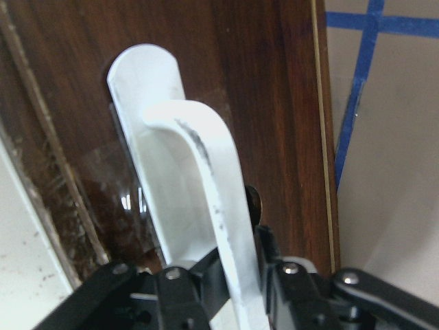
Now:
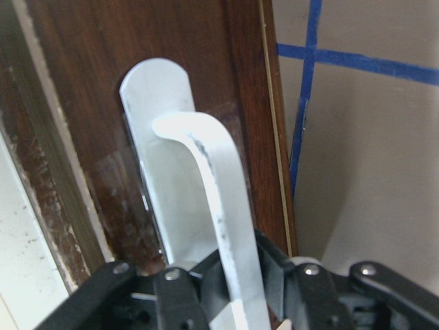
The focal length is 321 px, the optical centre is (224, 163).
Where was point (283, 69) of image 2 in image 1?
[333, 44]
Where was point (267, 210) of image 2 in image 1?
[312, 210]
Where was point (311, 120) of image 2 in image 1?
[368, 104]
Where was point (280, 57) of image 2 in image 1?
[329, 28]
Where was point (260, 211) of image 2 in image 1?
[305, 212]
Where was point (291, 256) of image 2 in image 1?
[332, 259]
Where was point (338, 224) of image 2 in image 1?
[394, 224]
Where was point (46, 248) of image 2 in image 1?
[67, 285]
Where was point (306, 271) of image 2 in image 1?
on the gripper
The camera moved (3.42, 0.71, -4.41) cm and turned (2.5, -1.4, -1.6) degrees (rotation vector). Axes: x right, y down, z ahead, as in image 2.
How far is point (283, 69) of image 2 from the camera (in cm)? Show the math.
In image 1: (333, 44)
Lens distortion: small
Without the rotation = (333, 44) rotated by (-2.5, 1.4, 1.6) degrees = (343, 62)
Disparity in x = 343 − 283 = 60 px
Pixels from centre = 343 − 224 = 119 px
Depth = (focal length × move right − pixels from centre × move ahead) ÷ disparity = (321 × 3.42 − 119 × (-4.41)) ÷ 60 = (1097.82 − (-524.79)) ÷ 60 = 1622.61 ÷ 60 = 27.0 cm
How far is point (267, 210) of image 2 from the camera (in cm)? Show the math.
In image 1: (312, 210)
Lens distortion: small
Without the rotation = (312, 210) rotated by (-2.5, 1.4, 1.6) degrees = (320, 227)
Disparity in x = 320 − 267 = 53 px
Pixels from centre = 320 − 224 = 96 px
Depth = (focal length × move right − pixels from centre × move ahead) ÷ disparity = (321 × 3.42 − 96 × (-4.41)) ÷ 53 = (1097.82 − (-423.36)) ÷ 53 = 1521.18 ÷ 53 = 28.7 cm
